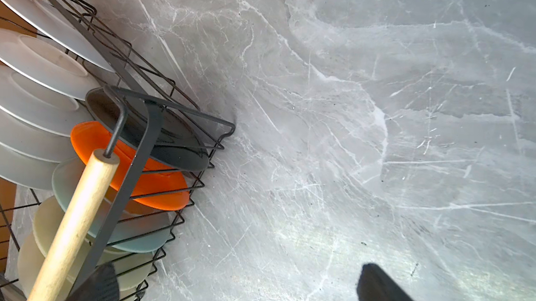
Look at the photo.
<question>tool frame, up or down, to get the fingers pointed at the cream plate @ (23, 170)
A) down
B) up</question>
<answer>A</answer>
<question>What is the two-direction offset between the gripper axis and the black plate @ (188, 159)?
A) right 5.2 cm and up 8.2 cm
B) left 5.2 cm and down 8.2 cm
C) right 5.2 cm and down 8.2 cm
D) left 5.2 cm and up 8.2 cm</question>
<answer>B</answer>
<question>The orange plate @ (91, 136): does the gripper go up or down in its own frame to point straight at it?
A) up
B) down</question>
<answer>B</answer>
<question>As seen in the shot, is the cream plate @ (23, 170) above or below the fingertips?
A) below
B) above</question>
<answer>B</answer>
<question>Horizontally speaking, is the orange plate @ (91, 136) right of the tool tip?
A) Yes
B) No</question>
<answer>B</answer>
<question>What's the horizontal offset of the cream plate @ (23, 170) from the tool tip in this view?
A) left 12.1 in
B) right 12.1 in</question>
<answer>A</answer>
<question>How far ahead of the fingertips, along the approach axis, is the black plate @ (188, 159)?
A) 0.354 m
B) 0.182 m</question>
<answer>B</answer>
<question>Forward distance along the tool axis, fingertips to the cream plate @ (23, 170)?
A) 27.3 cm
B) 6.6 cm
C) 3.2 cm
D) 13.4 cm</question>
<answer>A</answer>
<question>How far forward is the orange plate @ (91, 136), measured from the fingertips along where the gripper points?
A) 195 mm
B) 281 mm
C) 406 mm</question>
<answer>A</answer>
